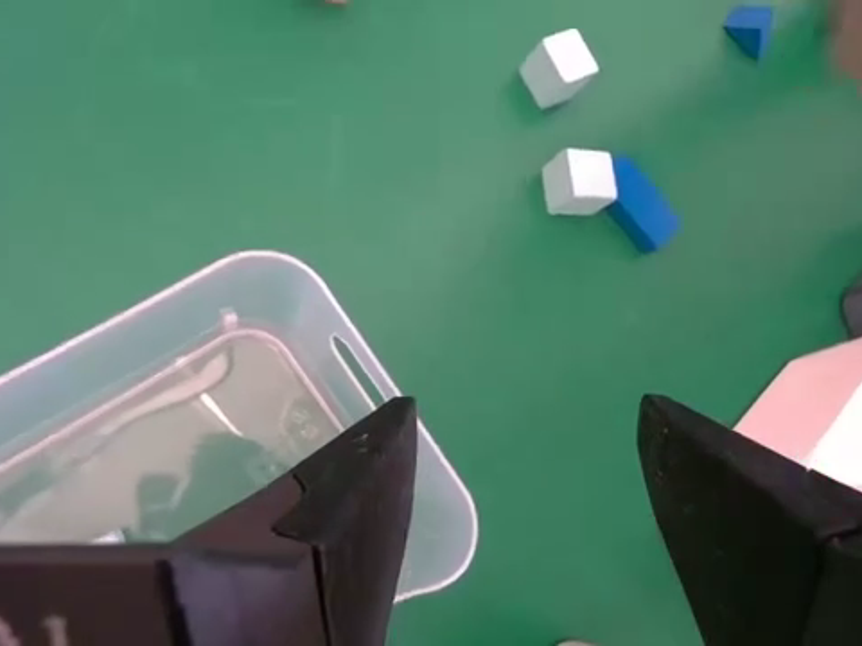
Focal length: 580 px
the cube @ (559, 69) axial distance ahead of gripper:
27.0 cm
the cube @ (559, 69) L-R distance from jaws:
Right 3.9 cm
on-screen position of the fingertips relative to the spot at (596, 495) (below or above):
Above
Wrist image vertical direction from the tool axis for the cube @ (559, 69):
Up
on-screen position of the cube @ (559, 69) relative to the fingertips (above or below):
Above
